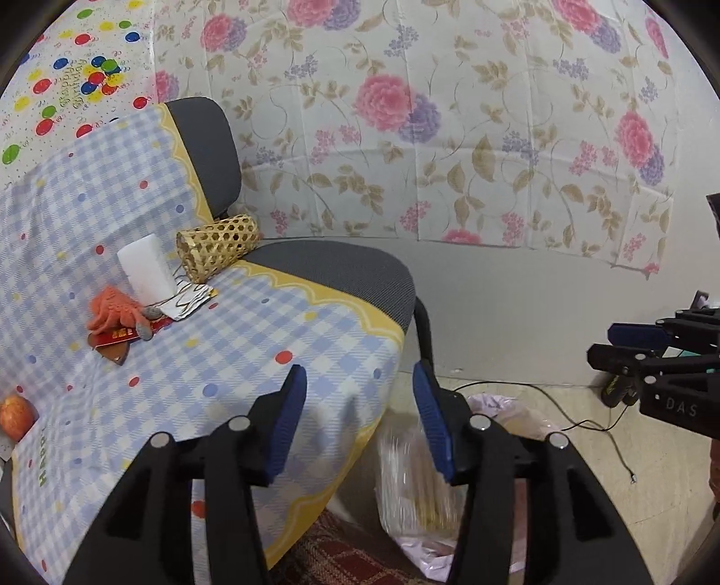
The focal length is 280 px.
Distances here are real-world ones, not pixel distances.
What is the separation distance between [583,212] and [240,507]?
60.4 centimetres

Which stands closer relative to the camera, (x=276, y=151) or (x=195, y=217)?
(x=195, y=217)

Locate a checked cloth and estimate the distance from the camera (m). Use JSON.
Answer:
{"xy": [225, 360], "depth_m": 0.236}

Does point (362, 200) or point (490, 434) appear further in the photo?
point (362, 200)

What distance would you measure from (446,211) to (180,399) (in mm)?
502

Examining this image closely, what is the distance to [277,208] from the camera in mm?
594

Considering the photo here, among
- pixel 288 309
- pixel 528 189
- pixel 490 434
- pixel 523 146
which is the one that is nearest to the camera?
pixel 490 434

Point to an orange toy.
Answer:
[115, 308]

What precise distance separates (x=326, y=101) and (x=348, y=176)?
6.32 inches

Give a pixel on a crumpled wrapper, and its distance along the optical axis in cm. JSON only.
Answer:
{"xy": [187, 304], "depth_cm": 31.8}

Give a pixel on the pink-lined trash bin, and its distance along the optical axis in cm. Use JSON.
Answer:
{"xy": [504, 407], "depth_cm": 35.6}

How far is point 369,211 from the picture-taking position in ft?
1.75

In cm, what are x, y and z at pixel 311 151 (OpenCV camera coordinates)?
(-9.5, -30.5, 49.0)

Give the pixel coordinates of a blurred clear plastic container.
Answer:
[412, 477]

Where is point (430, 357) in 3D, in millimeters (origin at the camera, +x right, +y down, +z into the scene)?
(106, 79, 393)

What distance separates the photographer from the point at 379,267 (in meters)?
0.34

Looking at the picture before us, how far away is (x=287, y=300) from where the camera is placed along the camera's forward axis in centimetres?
30.4

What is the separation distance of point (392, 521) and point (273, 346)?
0.24 meters

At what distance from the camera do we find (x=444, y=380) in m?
0.74

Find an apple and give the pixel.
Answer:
(16, 416)

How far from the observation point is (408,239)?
54.4 centimetres

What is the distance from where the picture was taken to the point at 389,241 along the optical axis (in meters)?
0.56

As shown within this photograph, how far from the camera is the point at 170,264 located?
39.3 cm
